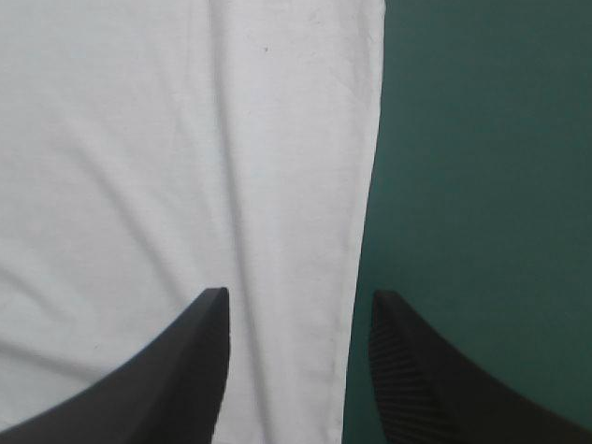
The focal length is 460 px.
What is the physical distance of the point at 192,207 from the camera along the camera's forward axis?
1.086 ft

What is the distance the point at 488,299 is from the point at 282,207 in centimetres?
15.2

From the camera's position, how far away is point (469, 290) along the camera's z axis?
31.6 cm

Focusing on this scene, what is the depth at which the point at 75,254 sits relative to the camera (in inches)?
13.40

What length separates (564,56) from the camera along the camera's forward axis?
1.038 feet

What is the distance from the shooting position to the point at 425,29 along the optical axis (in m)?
0.33

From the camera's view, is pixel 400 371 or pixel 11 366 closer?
pixel 400 371

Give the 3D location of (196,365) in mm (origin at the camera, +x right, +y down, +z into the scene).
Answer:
(-19, 28, 91)

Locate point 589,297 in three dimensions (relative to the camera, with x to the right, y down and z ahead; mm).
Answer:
(192, 49, 308)

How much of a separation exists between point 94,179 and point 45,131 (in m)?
0.05

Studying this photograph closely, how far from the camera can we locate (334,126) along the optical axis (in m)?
0.33

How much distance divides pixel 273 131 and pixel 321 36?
3.06 inches

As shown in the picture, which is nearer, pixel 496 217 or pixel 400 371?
pixel 400 371

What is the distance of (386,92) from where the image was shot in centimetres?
32.7

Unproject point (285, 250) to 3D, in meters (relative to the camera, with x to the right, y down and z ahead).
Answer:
(-0.007, 0.020, 0.325)

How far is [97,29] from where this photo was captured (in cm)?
34.5

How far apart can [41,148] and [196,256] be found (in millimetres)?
145

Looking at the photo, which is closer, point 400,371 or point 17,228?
point 400,371

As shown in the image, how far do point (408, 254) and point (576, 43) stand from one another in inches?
7.33

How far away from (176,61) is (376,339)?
29.0 cm

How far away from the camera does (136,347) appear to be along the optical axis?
0.33 m
